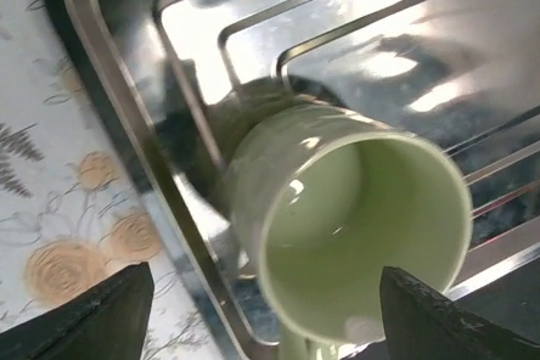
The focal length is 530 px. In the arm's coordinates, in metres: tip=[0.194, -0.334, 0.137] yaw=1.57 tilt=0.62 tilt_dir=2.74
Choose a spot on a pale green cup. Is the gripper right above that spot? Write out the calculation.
Pale green cup: pixel (346, 191)
Spot straight below the gripper: (199, 176)
Offset right in the picture ≈ 0.079 m
Offset up in the picture ≈ -0.012 m
Picture right, in the arm's axes = (cos(yaw), sin(yaw)) = (cos(1.57), sin(1.57)) = (0.001, 1.000)
Picture up, in the arm's axes = (-sin(yaw), cos(yaw)) = (-1.000, 0.001)
Move = offset right · picture right + offset up · picture up = 0.079 · (0.001, 1.000) + (-0.012) · (-1.000, 0.001) = (0.012, 0.079) m
Goal = tip + move = (0.194, -0.334) + (0.012, 0.079) = (0.206, -0.255) m
Distance to move = √(0.012² + 0.079²) = 0.080 m
Lined up (within 0.02 m)? 0.080 ≥ 0.02, so no
